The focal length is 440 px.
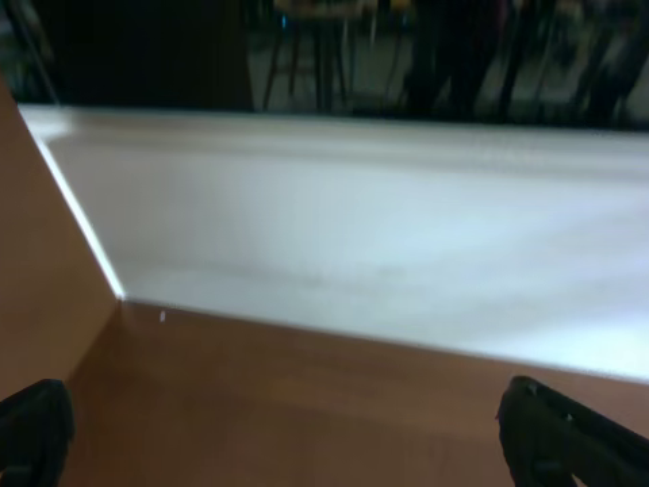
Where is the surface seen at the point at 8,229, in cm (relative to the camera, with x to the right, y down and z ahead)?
(-48.0, -2.2, 62.8)

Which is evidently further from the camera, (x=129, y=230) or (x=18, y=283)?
(x=129, y=230)

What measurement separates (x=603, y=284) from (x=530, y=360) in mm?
197

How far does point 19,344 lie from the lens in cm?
65.1

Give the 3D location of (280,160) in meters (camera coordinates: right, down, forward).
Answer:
(-0.060, -0.113, 0.595)

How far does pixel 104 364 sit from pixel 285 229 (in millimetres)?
424

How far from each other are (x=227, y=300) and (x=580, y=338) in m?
0.589

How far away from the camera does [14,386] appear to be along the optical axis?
64.1cm

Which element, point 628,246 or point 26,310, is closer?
point 628,246

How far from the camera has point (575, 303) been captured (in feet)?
2.148

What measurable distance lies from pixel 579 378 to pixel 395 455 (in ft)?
1.095

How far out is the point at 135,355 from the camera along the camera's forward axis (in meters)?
0.778

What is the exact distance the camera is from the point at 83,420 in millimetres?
683

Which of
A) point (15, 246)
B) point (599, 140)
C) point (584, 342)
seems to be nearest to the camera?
point (599, 140)

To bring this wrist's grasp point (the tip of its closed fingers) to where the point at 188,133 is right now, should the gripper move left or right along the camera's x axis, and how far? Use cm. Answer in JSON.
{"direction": "left", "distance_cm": 18.4}

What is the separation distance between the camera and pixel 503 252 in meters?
0.619

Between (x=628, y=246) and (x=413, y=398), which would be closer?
(x=628, y=246)

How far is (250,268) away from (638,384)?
25.50 inches

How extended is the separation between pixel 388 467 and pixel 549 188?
43.3 cm

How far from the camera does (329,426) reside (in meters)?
0.677

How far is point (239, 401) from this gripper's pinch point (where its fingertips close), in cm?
66.8

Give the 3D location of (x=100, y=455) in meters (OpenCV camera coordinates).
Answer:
(-0.342, 0.324, 0.640)

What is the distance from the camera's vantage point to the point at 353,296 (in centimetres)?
74.2

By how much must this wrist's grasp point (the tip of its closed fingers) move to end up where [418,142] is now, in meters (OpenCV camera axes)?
(0.123, -0.157, 0.453)

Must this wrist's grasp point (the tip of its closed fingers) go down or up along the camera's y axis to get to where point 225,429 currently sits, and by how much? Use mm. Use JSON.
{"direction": "down", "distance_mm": 256}

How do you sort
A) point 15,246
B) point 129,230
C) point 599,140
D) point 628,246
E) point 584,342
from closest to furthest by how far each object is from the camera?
point 599,140 < point 628,246 < point 15,246 < point 584,342 < point 129,230

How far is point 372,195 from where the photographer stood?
601 mm
